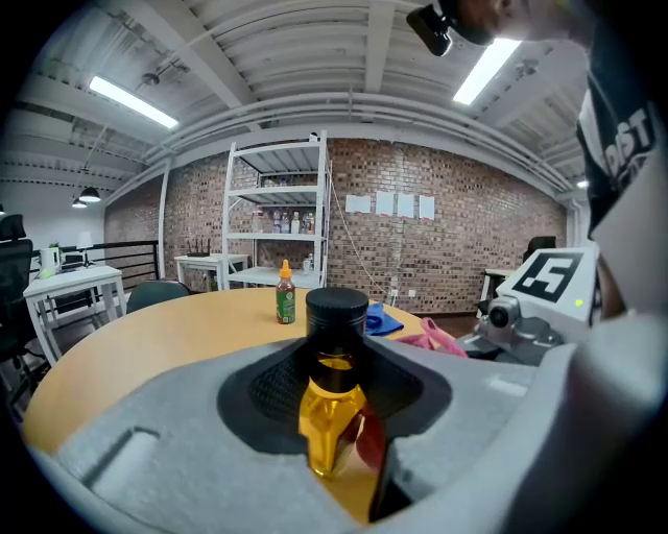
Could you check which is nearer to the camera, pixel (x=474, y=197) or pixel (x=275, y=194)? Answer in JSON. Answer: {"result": "pixel (x=275, y=194)"}
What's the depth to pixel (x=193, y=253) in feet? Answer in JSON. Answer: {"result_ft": 5.3}
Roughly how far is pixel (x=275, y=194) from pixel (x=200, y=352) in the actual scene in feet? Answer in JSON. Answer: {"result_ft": 4.9}
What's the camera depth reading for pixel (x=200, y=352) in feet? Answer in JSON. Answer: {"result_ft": 0.8}
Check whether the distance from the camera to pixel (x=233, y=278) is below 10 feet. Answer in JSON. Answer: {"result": true}
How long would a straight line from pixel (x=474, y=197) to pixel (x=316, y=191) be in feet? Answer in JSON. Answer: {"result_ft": 7.2}
